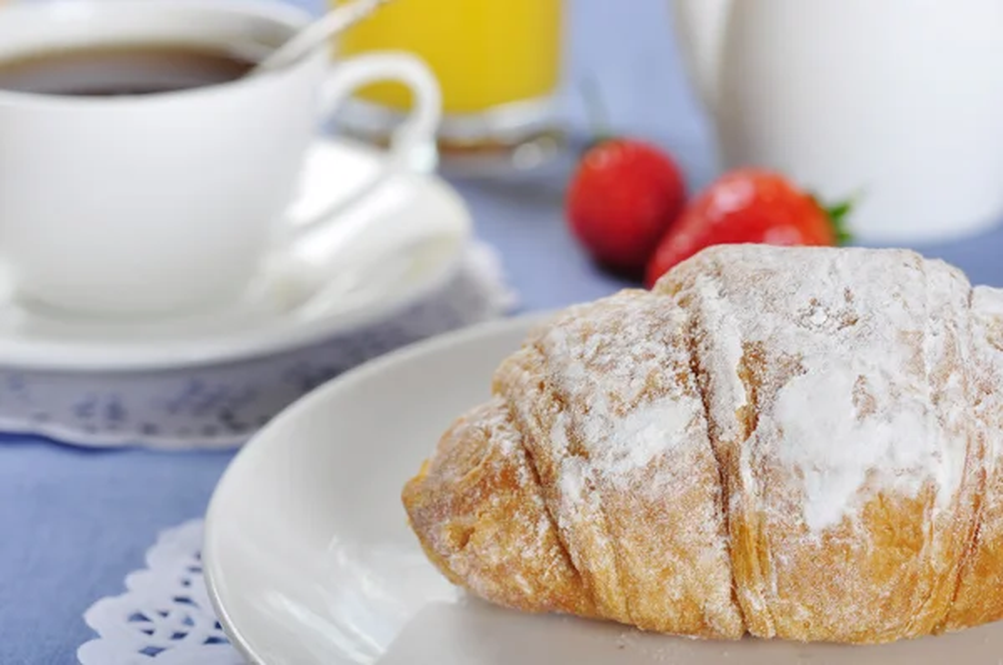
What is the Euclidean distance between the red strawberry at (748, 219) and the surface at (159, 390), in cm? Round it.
My estimate is 14 centimeters.
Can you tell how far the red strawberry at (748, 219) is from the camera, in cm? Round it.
About 53 centimeters.
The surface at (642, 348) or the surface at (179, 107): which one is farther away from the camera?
The surface at (179, 107), by depth.
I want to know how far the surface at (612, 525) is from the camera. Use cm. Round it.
39 centimeters from the camera.
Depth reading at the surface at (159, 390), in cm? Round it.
Close to 50 centimeters.
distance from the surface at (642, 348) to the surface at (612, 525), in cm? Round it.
~3 centimeters
